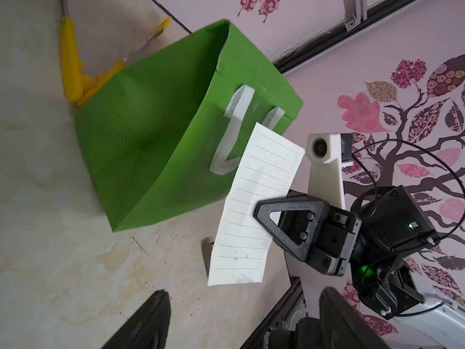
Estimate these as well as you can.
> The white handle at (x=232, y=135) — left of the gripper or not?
yes
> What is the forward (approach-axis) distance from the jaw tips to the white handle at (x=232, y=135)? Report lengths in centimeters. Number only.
19.1
